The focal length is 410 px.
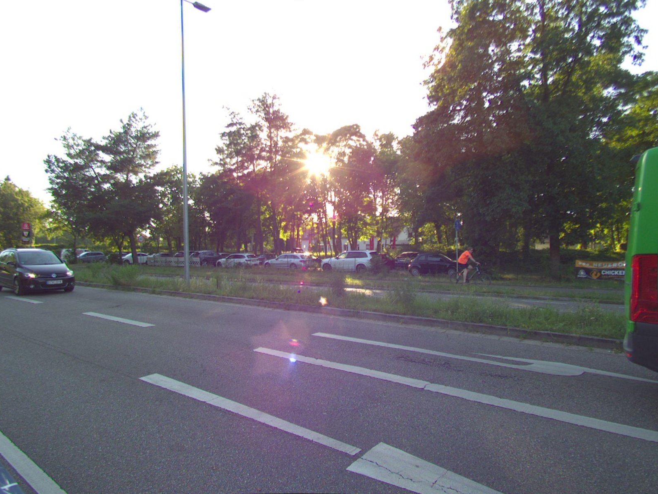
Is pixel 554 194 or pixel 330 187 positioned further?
pixel 330 187

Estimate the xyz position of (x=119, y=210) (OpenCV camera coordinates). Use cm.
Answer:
(-1826, -309, 3461)

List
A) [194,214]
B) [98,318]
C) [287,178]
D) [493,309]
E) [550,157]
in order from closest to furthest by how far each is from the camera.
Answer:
[493,309]
[98,318]
[550,157]
[287,178]
[194,214]

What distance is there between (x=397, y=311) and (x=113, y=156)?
37.5 m

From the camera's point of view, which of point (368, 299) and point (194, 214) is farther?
point (194, 214)

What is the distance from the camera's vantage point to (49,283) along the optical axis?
45.2 ft

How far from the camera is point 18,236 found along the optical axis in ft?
204

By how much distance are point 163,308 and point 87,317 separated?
1855 mm

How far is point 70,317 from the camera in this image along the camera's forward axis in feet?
29.4

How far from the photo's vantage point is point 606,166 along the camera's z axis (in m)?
20.9

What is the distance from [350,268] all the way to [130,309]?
21799mm

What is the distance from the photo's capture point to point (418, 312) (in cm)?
844

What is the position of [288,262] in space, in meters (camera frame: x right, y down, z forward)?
(-3.41, 1.24, 34.17)

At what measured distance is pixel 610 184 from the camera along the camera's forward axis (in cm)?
2050

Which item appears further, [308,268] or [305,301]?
[308,268]

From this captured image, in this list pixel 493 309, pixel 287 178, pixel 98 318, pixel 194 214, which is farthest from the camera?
pixel 194 214

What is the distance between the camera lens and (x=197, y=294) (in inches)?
483

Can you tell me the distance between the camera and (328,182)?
48.9 m

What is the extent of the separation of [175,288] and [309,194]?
32.3 m

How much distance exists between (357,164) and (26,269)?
1389 inches

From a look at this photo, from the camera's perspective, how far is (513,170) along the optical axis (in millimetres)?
20790

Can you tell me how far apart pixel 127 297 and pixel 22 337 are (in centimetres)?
623

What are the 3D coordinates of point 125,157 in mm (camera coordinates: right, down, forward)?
(-19696, -8437, 38377)
